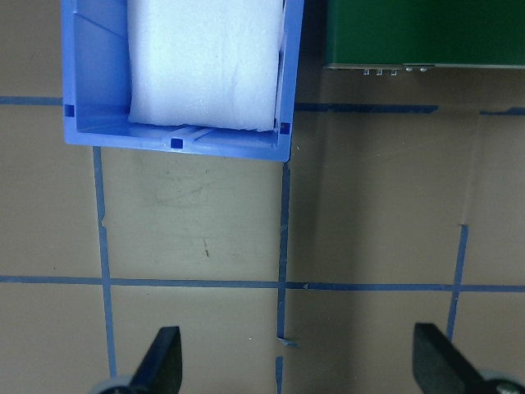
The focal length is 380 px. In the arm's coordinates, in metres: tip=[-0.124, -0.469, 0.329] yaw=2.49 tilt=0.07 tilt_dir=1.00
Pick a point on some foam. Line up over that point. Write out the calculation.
Foam: at (205, 55)
Spot straight below the gripper: (274, 194)
Gap right in the image ~ -0.074 m
Gap up in the image ~ 0.165 m
Image right, in the arm's axes = (cos(yaw), sin(yaw)) = (cos(2.49), sin(2.49)) = (-0.795, 0.606)
Image up, in the arm's axes = (-sin(yaw), cos(yaw)) = (-0.606, -0.795)
Move = gap right * image right + gap up * image up = -0.074 * (-0.795, 0.606) + 0.165 * (-0.606, -0.795) = (-0.041, -0.176) m
Goal = tip + move = (-0.124, -0.469) + (-0.041, -0.176) = (-0.165, -0.645) m
Distance to move = sqrt((-0.041)**2 + (-0.176)**2) = 0.181 m
Lined up before the move (within 0.02 m)? 0.181 >= 0.02, so no
